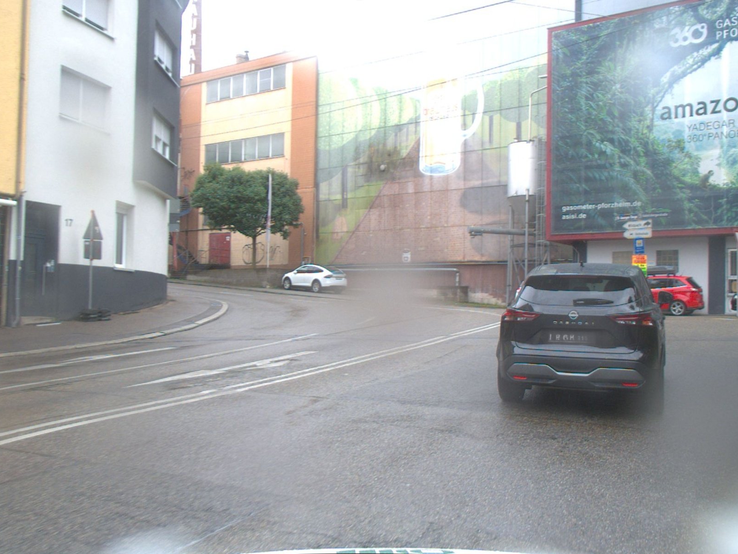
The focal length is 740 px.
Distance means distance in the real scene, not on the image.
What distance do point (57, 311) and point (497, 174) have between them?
32825mm

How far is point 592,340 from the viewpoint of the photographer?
770 centimetres

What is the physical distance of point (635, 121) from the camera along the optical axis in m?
34.4

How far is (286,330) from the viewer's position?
18823 millimetres

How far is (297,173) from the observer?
57133 mm

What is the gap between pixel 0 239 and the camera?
1873 centimetres

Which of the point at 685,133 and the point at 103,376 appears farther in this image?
the point at 685,133

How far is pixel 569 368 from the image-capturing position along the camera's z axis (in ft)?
25.5

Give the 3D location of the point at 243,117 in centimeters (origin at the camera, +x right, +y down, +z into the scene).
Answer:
(-1024, -1245, 6069)

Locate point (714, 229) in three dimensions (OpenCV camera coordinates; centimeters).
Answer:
(1487, -195, 3236)

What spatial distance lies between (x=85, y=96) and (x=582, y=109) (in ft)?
77.1

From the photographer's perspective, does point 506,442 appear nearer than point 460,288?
Yes

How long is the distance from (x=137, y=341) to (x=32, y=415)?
33.3 feet

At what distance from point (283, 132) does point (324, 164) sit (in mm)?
4879

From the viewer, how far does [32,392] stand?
968 centimetres

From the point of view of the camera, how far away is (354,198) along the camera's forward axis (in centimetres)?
5417

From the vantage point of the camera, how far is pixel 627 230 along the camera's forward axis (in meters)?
31.1

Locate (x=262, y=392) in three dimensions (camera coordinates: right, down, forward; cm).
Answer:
(-137, 141, 955)

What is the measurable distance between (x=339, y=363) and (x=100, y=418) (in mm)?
5270

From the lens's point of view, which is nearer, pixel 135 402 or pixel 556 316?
pixel 556 316

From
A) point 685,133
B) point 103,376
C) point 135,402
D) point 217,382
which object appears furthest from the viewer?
point 685,133

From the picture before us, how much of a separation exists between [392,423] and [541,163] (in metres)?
37.4

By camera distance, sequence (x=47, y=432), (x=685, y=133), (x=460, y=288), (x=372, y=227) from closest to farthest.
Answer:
(x=47, y=432), (x=685, y=133), (x=460, y=288), (x=372, y=227)
